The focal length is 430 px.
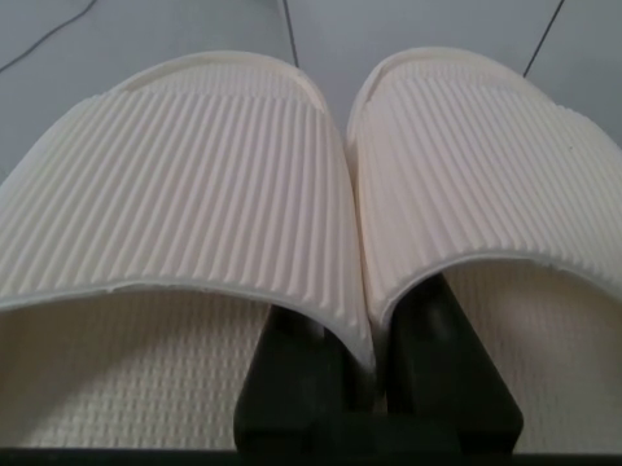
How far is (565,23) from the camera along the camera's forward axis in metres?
0.254

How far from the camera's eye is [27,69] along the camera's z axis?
1015mm

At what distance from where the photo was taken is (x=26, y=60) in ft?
3.364

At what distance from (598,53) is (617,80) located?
21 mm

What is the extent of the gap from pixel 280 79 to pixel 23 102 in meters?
1.079

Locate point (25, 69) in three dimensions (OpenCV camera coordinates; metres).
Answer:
(-0.683, -0.393, 1.017)

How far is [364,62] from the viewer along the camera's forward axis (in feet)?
1.432

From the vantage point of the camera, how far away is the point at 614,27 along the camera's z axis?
0.767ft

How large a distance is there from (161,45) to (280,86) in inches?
37.55

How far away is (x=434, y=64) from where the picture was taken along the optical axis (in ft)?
0.547

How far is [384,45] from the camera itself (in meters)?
0.396

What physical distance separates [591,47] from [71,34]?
114.6 cm

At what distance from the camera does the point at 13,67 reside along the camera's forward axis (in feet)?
3.363

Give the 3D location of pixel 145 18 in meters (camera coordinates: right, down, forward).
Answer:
(-0.393, -0.511, 1.004)

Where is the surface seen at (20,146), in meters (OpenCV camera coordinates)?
(-0.645, -0.191, 0.945)

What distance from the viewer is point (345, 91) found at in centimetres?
51.2
